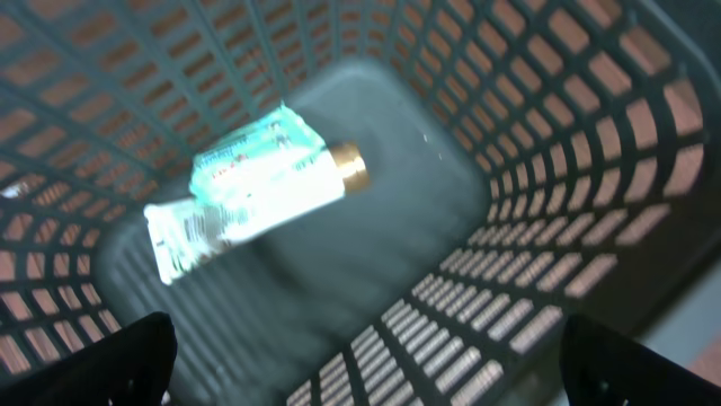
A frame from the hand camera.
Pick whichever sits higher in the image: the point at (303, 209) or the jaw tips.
The point at (303, 209)
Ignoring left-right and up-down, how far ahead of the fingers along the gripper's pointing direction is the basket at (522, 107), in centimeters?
21.3
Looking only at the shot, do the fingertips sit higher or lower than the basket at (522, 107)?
Lower
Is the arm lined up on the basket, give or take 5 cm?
No
